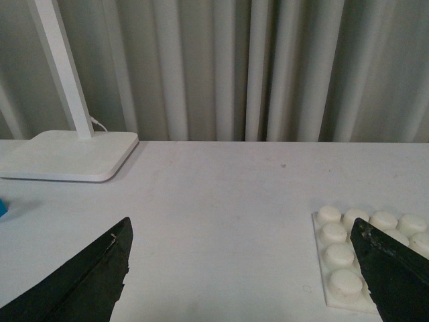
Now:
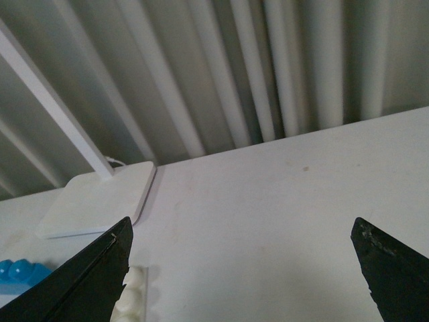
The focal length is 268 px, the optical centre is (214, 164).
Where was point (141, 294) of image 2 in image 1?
hidden
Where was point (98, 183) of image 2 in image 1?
[75, 140]
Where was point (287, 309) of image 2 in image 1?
[256, 266]
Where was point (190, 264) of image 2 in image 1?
[163, 220]
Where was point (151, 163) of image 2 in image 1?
[136, 134]
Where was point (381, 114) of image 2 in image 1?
[352, 139]
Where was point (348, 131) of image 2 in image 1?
[323, 147]
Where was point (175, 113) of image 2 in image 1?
[173, 92]
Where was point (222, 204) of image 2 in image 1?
[201, 179]
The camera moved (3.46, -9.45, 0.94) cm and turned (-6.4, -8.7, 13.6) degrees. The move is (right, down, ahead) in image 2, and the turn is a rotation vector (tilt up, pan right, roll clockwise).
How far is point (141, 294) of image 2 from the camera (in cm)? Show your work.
Same point in image 1: hidden, so can't triangulate
Depth ≈ 34.4 cm
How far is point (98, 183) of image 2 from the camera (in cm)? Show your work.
Same point in image 1: (75, 140)
Lens distortion: small
Corrected for the turn = (75, 140) rotated by (6.4, 8.7, -13.6) degrees = (117, 139)
Disparity in y = 139 - 183 = -44 px
Pixels from centre = 139 - 164 = -25 px
Depth = (focal length * move down - pixels from centre * move ahead) / disparity = (268 * (-9.45) - (-25) * 0.94) / (-44) = (-2532.6 - (-23.5)) / (-44) = -2509.1 / (-44) = 57.0 cm
